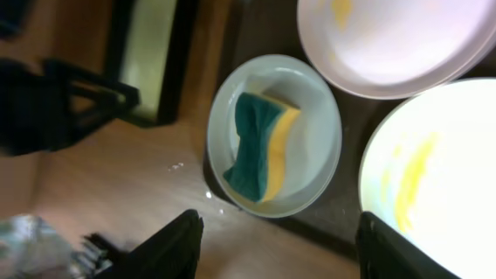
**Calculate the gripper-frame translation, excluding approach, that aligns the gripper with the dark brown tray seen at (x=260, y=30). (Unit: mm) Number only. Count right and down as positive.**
-24, -23

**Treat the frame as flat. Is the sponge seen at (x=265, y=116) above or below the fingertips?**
Above.

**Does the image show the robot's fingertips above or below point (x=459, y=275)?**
Above.

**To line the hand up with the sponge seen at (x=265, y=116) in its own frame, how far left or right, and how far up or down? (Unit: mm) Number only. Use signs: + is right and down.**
-15, 59

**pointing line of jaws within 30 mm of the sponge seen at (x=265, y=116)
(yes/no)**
No.

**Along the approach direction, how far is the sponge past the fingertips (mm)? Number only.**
223

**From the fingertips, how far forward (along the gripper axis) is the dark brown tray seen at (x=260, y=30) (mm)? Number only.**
327

